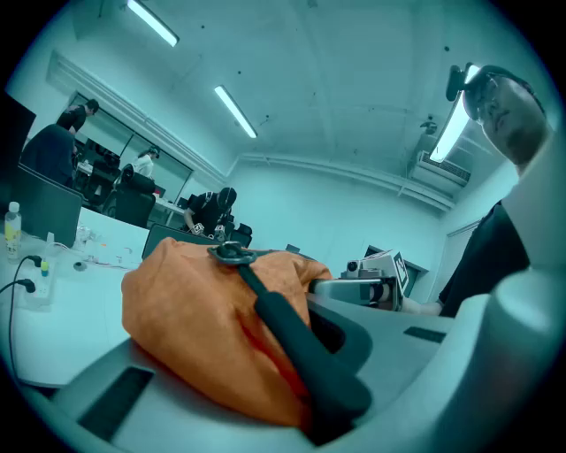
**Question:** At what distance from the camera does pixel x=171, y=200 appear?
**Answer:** 2.79 m.

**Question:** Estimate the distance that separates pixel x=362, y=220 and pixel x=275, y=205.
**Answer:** 1.68 m.

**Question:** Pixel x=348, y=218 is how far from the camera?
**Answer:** 2.21 m.

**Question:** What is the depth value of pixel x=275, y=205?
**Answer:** 2.75 m.

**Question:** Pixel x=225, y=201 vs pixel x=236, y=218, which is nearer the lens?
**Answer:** Pixel x=225, y=201.

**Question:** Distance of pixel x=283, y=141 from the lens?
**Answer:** 2.74 m.

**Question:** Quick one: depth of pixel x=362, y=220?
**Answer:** 2.12 m.

